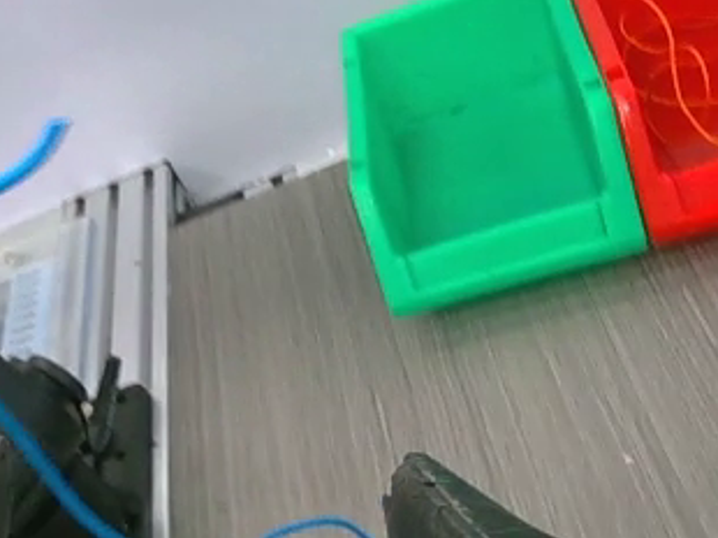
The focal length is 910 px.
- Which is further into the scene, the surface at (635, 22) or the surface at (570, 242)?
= surface at (635, 22)
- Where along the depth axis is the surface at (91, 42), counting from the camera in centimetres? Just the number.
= 60.2
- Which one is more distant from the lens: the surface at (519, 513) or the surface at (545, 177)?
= surface at (545, 177)
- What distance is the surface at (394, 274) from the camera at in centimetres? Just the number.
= 44.8
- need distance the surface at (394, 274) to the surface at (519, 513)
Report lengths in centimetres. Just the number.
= 12.6
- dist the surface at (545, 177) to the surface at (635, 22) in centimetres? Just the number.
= 9.9
